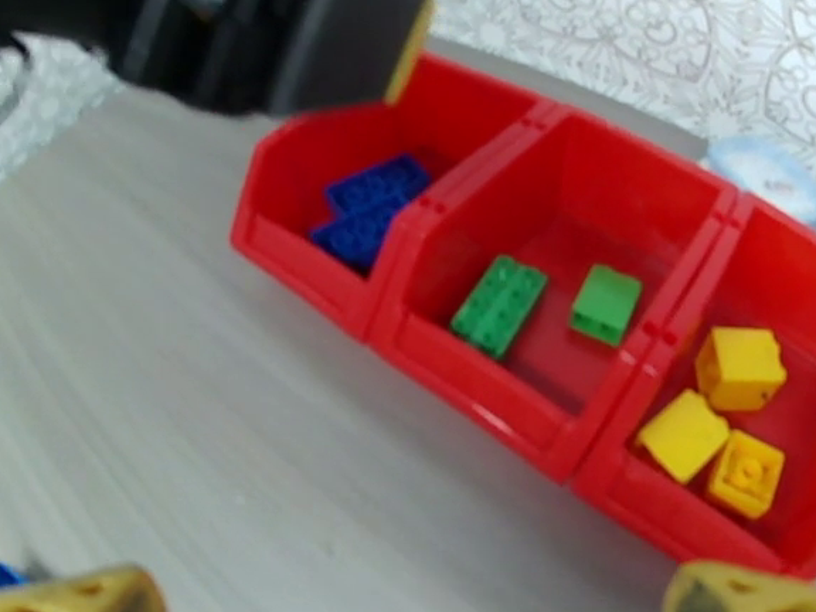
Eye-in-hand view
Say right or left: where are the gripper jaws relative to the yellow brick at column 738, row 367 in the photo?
Left.

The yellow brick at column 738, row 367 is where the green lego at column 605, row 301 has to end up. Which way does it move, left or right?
Right.

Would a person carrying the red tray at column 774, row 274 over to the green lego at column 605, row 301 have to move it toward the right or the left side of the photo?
Left.

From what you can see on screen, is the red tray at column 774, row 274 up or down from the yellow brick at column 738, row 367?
Up.

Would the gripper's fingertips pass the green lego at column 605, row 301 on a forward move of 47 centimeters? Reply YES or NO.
YES.

